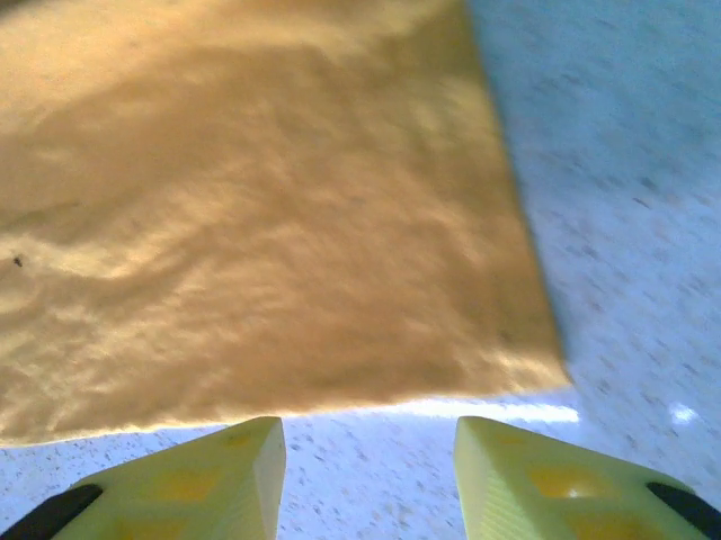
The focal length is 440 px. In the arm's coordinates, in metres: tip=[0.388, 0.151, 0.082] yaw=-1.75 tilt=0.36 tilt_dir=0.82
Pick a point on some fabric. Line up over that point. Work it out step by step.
Fabric: pixel (261, 218)
Going straight down, the gripper lands at: (427, 320)
Gap right in the picture ≈ -0.064 m
Gap up in the picture ≈ 0.034 m
Picture right, in the arm's axes = (cos(yaw), sin(yaw)) = (cos(-1.75), sin(-1.75)) = (-0.178, -0.984)
Picture up, in the arm's axes = (-sin(yaw), cos(yaw)) = (0.984, -0.178)
Move = gap right * picture right + gap up * picture up = -0.064 * (-0.178, -0.984) + 0.034 * (0.984, -0.178) = (0.045, 0.057) m
Target = tip + move = (0.388, 0.151) + (0.045, 0.057) = (0.433, 0.208) m
Distance to move = sqrt(0.045^2 + 0.057^2) = 0.073 m
Lined up before moving (within 0.02 m)? 0.073 >= 0.02, so no
